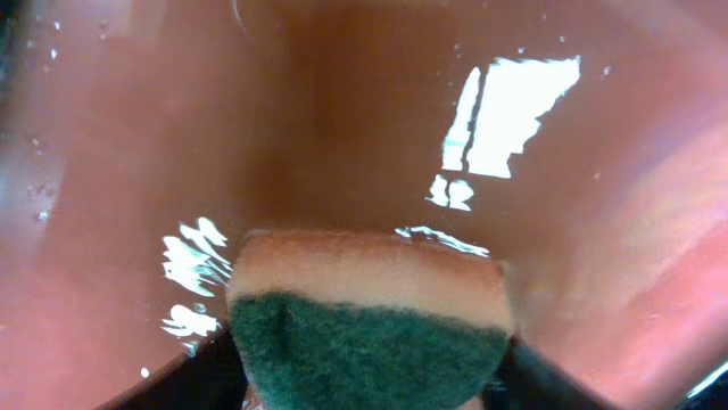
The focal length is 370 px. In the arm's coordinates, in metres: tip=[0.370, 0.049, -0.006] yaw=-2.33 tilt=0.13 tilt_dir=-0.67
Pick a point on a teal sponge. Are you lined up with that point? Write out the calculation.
Teal sponge: at (337, 357)
Spot straight below the gripper: (361, 337)
Error right in the image ≈ -0.004 m
Error up in the image ≈ 0.014 m, ignoring height (the point only appears below the landing spot because of the viewpoint)
Image right, in the arm's axes = (cos(yaw), sin(yaw)) = (cos(-2.33), sin(-2.33)) = (-0.688, -0.725)
Image up, in the arm's axes = (-sin(yaw), cos(yaw)) = (0.725, -0.688)
Move = error right × image right + error up × image up = -0.004 × (-0.688, -0.725) + 0.014 × (0.725, -0.688) = (0.013, -0.007) m
New position = tip + move = (0.370, 0.049) + (0.013, -0.007) = (0.383, 0.042) m
Length of the move = √(0.013² + (-0.007)²) = 0.015 m
Lined up (within 0.02 m)? 0.015 < 0.02, so yes
